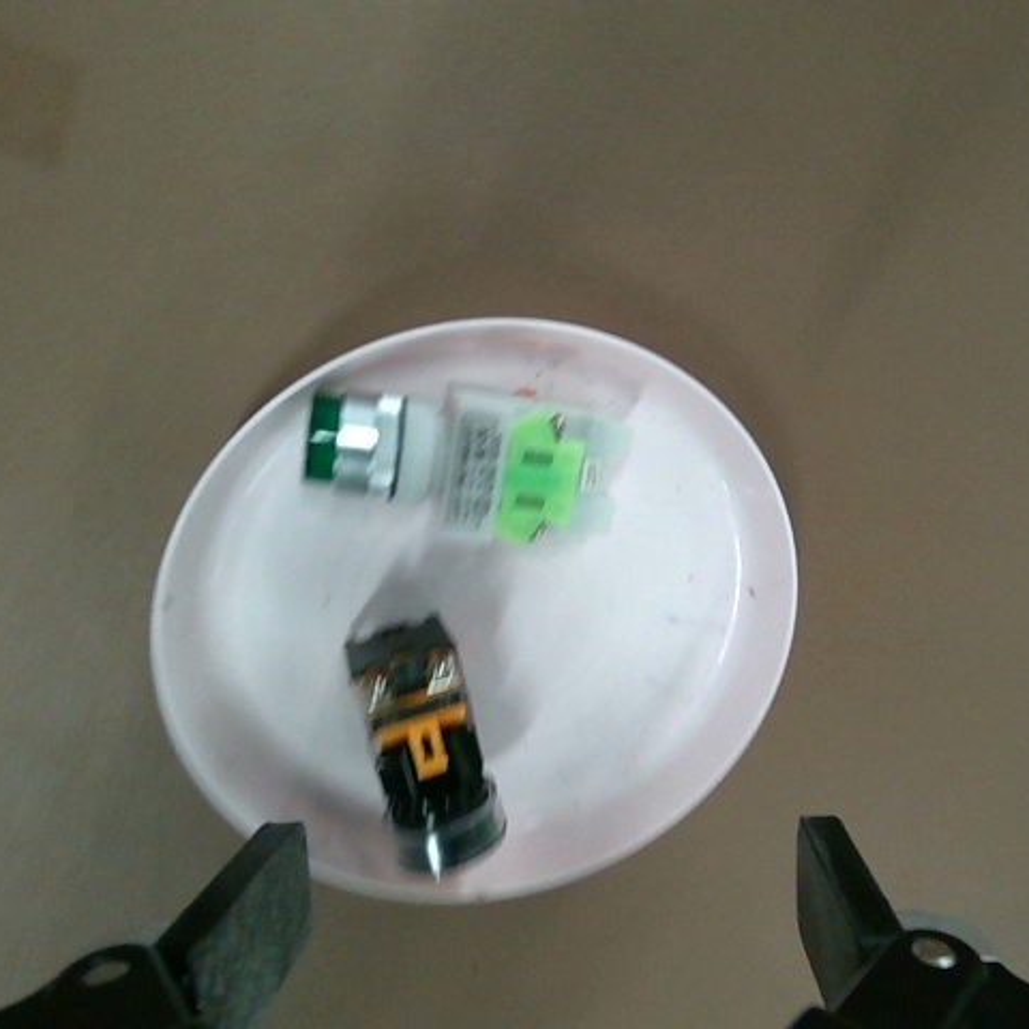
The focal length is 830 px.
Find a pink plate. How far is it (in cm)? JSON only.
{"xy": [689, 644], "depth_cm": 27.9}
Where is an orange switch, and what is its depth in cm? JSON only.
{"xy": [425, 738], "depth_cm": 22.5}
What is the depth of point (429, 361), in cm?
21.6
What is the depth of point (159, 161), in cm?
19.5
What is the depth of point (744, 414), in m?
0.26
